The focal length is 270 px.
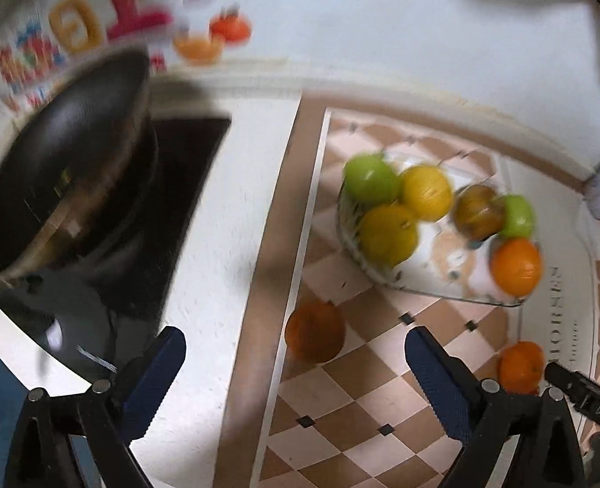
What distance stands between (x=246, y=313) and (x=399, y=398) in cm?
18.4

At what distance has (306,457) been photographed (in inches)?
8.43

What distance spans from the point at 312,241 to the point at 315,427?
197mm

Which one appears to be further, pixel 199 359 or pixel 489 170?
pixel 489 170

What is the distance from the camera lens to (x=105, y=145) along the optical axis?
0.168 m

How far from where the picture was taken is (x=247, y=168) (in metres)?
0.328

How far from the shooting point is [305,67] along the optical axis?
337mm

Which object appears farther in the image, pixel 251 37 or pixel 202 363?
pixel 251 37

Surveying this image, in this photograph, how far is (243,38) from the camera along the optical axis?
295mm

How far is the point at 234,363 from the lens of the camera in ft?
0.820

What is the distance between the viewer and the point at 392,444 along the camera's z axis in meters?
0.215

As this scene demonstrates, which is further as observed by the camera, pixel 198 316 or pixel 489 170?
pixel 489 170

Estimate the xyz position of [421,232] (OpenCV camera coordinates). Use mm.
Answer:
(138, -13, 286)

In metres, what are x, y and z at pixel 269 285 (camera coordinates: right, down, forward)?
(-0.032, 0.042, 0.277)

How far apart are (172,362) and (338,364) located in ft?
0.647

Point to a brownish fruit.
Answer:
(314,331)

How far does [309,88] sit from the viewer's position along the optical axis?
1.186 feet

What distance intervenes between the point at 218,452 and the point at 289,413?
0.094m
